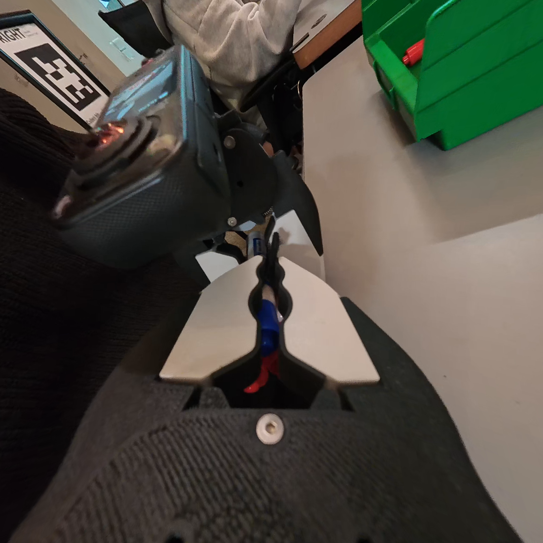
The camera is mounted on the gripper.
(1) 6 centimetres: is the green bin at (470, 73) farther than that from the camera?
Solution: yes
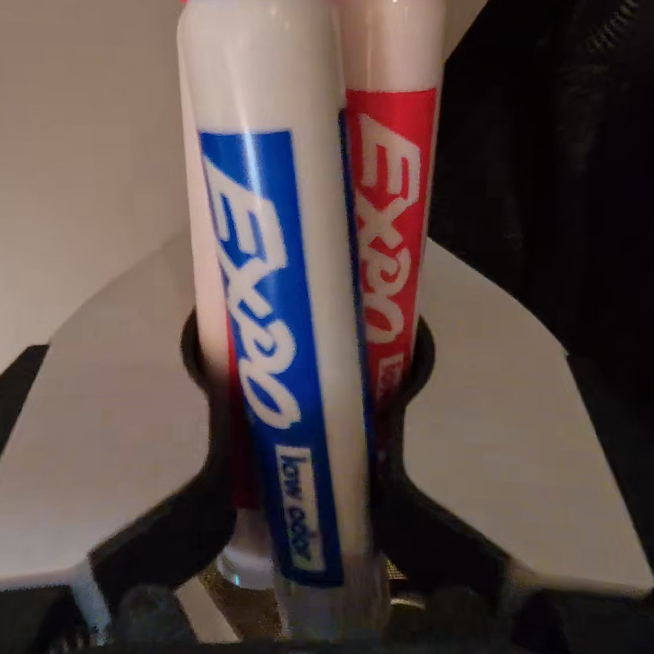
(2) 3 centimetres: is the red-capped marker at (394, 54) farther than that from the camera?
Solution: yes
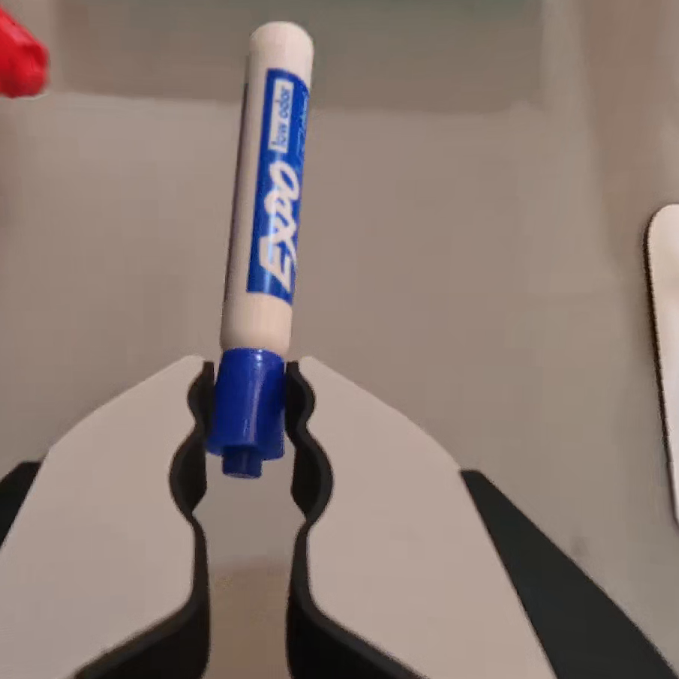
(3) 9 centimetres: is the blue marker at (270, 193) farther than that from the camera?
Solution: yes
